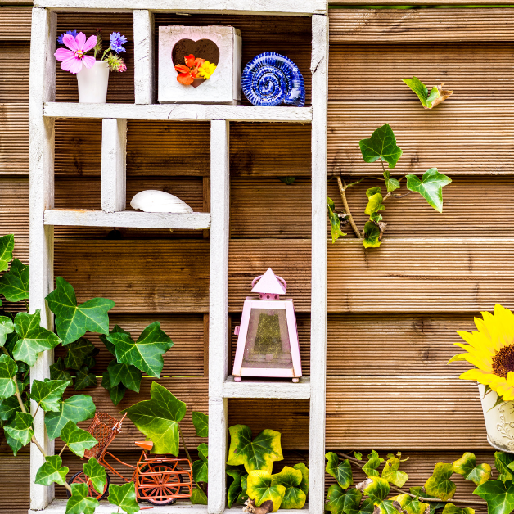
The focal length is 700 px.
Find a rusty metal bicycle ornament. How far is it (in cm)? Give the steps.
Position in the image: (142, 474)
Endpoints: (87, 430), (191, 494)
Apparent size = √((191 − 87)² + (494 − 430)²) = 122 px
Physical size ≈ 17.5 cm
Distance from the camera = focal length × physical size ÷ apparent size = 700 × 17.5 ÷ 122 = 100.4 cm
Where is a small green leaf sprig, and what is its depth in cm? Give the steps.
Position in the image: (376, 196)
Endpoints: (332, 241), (403, 151)
Apparent size = √((403 − 332)² + (241 − 151)²) = 115 px
Physical size ≈ 16.7 cm
Distance from the camera = focal length × physical size ÷ apparent size = 700 × 16.7 ÷ 115 = 101.7 cm
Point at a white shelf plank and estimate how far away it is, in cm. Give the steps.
Position in the image: (178, 112)
Endpoints: (44, 108), (309, 114)
Apparent size = √((309 − 44)² + (114 − 108)²) = 265 px
Physical size ≈ 35.8 cm
Distance from the camera = focal length × physical size ÷ apparent size = 700 × 35.8 ÷ 265 = 94.6 cm
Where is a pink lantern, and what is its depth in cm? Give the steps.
Position in the image: (267, 333)
Endpoints: (266, 376), (269, 268)
Apparent size = √((269 − 266)² + (376 − 268)²) = 108 px
Physical size ≈ 14.8 cm
Distance from the camera = focal length × physical size ÷ apparent size = 700 × 14.8 ÷ 108 = 95.9 cm
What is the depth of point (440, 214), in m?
1.061
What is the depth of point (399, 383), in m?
1.051
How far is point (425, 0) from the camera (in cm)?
104.4
